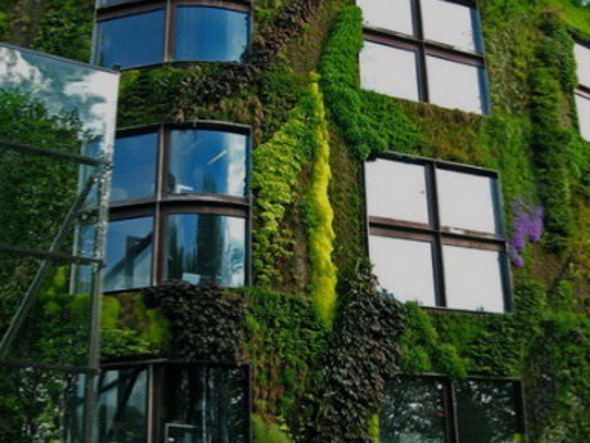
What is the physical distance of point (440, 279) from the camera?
15204mm

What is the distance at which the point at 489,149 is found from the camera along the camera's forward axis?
1661 centimetres

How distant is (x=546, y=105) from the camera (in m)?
17.6

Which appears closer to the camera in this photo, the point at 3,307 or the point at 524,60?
the point at 3,307

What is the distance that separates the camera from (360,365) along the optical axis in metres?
13.6

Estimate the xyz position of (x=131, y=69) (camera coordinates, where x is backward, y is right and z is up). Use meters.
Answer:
(-14.97, -2.56, 2.37)

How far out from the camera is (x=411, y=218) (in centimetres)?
1554

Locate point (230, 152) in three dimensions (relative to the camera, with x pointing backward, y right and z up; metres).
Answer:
(-14.31, -0.96, 1.04)

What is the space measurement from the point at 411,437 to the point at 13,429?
7.17m

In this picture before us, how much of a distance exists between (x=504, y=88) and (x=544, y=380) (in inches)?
220

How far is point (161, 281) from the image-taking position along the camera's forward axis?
1333 centimetres

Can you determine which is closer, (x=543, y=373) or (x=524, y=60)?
(x=543, y=373)

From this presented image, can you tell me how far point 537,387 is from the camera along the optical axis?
15211 mm

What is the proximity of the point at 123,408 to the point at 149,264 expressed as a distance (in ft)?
6.77

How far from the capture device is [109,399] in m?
12.7

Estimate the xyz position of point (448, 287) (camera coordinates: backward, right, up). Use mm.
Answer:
(-15259, 2484, -1069)

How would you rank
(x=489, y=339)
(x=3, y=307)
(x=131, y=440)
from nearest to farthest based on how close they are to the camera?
(x=3, y=307), (x=131, y=440), (x=489, y=339)

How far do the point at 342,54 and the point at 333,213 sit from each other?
3014 mm

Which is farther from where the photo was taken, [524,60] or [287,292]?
[524,60]

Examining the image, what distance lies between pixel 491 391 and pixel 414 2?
733 centimetres

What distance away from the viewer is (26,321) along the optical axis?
8504 millimetres

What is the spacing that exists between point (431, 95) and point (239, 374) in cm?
660

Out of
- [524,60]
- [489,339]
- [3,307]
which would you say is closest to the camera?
[3,307]
